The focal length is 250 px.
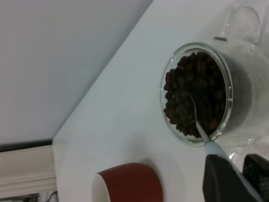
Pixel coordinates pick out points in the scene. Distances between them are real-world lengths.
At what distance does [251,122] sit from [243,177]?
142 millimetres

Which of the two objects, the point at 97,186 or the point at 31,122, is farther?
the point at 31,122

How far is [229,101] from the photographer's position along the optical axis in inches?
7.59

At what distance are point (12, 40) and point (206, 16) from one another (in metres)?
0.320

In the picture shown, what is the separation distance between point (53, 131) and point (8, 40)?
1.710ft

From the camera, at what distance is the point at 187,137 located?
22.6cm

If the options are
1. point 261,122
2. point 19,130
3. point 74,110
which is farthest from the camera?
point 19,130

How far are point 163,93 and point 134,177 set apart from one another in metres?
0.171

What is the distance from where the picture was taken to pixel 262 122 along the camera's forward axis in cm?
24.1

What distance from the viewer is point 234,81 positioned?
0.646 feet

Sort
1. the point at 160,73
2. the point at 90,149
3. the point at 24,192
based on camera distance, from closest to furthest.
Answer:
the point at 160,73
the point at 90,149
the point at 24,192

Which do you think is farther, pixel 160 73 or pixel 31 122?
pixel 31 122

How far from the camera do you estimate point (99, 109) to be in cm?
58.5

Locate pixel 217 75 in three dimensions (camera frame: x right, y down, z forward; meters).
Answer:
(0.068, -0.022, 0.204)

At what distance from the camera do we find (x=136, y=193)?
358 mm

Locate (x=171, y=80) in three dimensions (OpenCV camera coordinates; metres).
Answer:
(0.036, -0.021, 0.236)

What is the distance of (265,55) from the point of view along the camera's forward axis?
0.236 m

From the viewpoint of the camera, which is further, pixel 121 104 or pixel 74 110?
pixel 74 110

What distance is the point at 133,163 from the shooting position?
40.8 centimetres

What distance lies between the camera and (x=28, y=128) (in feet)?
2.760

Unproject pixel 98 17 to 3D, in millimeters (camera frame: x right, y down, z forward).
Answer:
(-56, -143, 425)

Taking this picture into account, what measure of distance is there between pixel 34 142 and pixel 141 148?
693mm

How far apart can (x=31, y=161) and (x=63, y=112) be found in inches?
12.30
